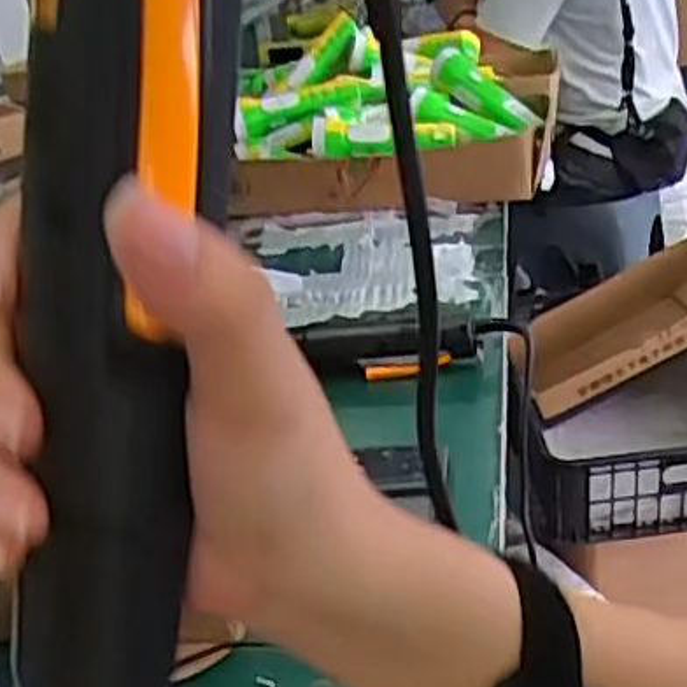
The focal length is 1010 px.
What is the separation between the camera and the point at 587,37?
5.628 ft

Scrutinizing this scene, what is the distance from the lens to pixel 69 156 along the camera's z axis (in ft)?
0.685

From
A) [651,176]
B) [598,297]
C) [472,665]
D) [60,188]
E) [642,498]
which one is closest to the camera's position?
[60,188]

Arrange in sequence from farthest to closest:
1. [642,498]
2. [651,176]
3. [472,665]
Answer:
[651,176]
[642,498]
[472,665]

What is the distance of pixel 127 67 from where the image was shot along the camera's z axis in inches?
8.01

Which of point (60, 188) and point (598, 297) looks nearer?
point (60, 188)

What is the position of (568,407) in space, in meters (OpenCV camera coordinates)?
(0.345, 0.097, 1.523)

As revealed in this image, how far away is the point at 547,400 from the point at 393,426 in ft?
2.727

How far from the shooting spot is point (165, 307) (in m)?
0.198

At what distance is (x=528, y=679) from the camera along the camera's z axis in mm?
269

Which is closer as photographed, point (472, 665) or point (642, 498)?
point (472, 665)

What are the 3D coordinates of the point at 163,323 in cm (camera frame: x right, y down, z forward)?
(-3.4, -0.3, 20.0)

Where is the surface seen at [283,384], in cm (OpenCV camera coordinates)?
(-1.2, 0.9, 21.3)

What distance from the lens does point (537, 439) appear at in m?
1.294

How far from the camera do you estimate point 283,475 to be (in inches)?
8.64

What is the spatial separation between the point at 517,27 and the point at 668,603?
990 millimetres

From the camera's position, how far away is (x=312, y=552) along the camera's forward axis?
235mm

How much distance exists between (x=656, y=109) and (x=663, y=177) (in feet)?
0.411

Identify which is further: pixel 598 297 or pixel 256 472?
pixel 598 297

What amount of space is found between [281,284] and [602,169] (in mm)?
1004

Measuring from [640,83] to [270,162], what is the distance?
841 millimetres

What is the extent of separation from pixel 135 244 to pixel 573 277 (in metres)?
2.015

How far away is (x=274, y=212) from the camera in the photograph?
118.9cm
